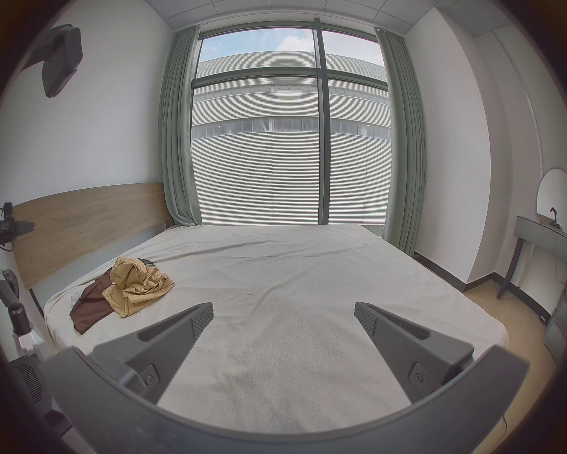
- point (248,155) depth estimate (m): 1.41
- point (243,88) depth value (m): 1.23
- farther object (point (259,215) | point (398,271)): point (259,215)
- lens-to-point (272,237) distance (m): 1.13
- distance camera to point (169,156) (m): 1.19
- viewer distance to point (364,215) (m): 1.50
